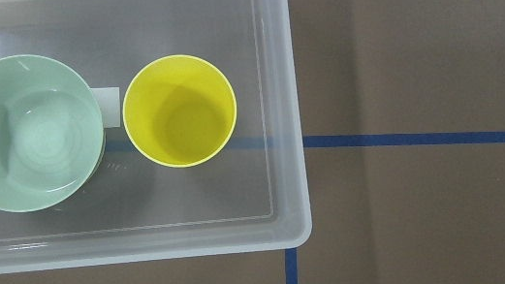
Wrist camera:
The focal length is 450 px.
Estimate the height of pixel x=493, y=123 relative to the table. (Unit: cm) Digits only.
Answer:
0
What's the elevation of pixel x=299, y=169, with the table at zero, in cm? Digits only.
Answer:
10
